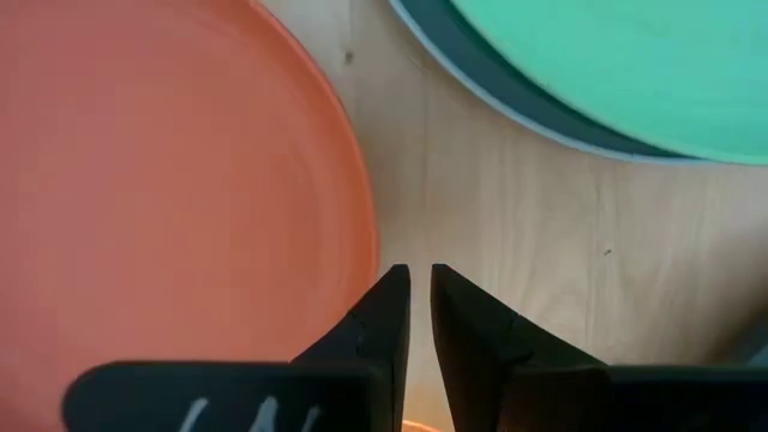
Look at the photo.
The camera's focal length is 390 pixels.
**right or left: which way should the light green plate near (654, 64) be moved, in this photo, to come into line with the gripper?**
left

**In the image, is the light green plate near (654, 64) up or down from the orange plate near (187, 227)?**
up

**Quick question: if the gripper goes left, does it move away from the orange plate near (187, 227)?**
nope

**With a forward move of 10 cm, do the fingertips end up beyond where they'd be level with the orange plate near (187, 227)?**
yep

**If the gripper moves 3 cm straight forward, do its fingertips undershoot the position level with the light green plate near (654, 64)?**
yep

